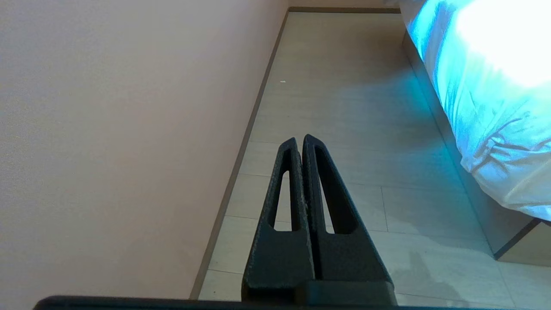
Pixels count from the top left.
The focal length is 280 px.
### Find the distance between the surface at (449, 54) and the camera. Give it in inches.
34.0

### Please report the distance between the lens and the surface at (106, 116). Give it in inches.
16.0

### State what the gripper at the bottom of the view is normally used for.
It is used for grasping and holding objects.

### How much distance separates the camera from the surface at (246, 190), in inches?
42.0

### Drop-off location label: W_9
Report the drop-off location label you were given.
The drop-off location label is W_9.

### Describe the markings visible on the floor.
The floor has thin straight seam lines between its pale panels.

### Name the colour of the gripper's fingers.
Black

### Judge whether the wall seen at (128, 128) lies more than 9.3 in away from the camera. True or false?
True

